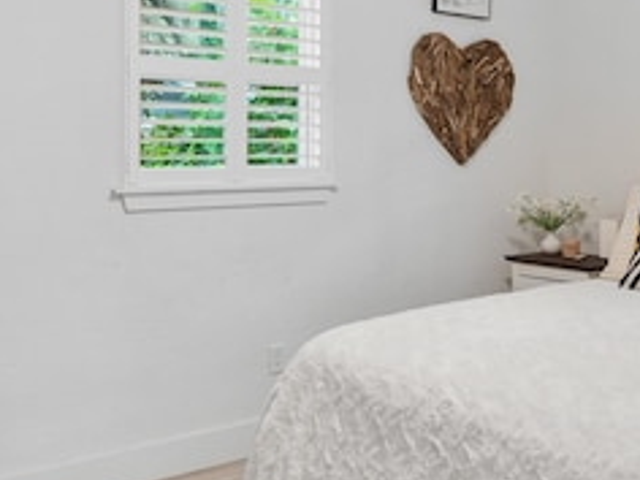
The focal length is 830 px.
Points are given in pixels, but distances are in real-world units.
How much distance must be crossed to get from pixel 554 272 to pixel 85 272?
78.7 inches

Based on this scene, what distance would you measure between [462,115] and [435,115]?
0.17m

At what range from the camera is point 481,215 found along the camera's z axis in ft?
13.5

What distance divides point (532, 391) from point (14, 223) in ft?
6.21

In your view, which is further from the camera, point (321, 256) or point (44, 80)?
point (321, 256)

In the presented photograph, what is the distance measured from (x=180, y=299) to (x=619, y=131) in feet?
7.36

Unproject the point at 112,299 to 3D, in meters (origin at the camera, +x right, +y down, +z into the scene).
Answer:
(-0.76, 0.20, 3.14)

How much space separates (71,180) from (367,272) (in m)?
1.38

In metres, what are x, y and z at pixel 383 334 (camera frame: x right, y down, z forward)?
(0.18, 0.25, 2.34)

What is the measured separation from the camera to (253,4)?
334 centimetres

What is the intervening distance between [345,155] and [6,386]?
5.31 ft

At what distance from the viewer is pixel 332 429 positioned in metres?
2.23

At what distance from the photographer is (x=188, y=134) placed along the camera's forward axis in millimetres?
3243

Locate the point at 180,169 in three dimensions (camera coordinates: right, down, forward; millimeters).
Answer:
(-539, -287, 3240)

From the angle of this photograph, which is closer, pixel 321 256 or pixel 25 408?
pixel 25 408

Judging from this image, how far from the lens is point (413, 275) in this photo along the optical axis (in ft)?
12.8

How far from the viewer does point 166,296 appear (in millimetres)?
3254

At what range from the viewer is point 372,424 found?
2.10 meters

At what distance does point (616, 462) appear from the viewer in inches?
60.8

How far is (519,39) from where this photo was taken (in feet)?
13.6
